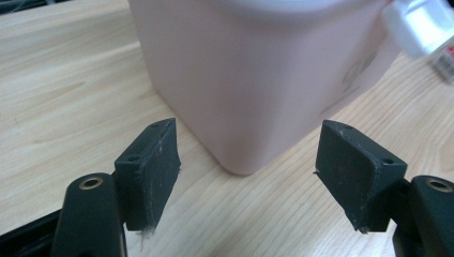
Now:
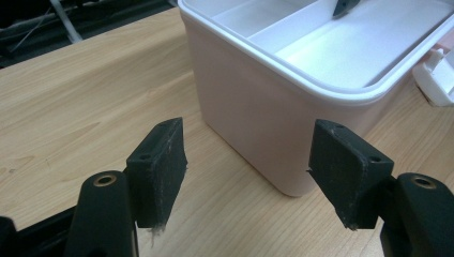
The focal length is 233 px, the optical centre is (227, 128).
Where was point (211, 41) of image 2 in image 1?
out of view
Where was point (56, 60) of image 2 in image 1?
[35, 18]
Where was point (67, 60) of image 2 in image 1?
[49, 19]
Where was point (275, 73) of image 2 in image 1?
out of view
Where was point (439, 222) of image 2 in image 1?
on the gripper
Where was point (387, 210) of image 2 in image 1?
on the gripper
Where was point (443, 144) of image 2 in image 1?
out of view
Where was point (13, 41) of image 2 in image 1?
out of view
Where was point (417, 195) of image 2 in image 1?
on the gripper
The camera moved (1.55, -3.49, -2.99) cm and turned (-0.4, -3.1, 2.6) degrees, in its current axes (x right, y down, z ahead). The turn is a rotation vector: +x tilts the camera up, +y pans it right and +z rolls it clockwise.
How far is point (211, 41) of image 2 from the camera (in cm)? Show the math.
In image 1: out of view, so can't triangulate
Estimated depth ≈ 15.8 cm
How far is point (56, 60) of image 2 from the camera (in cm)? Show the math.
In image 1: (35, 18)
Lens distortion: small
With the camera's turn undone = (35, 18) rotated by (0.4, 3.1, -2.6) degrees = (50, 29)
Disparity in y = 29 - 60 = -31 px
Pixels from centre = 29 - 128 = -99 px
Depth = (focal length * move down - pixels from centre * move ahead) / disparity = (233 * (-3.49) - (-99) * (-2.99)) / (-31) = (-813.17 - 296.01) / (-31) = -1109.18 / (-31) = 35.8 cm
